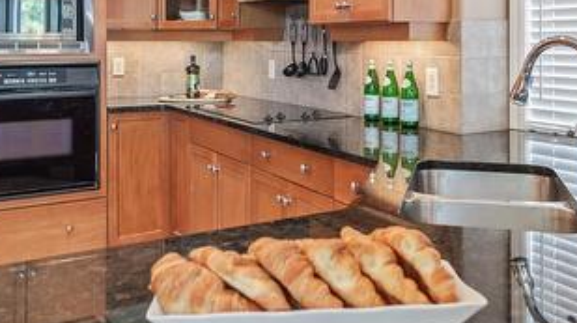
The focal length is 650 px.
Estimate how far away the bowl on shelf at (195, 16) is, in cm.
436.7
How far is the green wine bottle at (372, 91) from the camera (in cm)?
313.1
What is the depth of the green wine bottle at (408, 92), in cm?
289.1
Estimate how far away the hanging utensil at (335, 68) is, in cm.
359.9
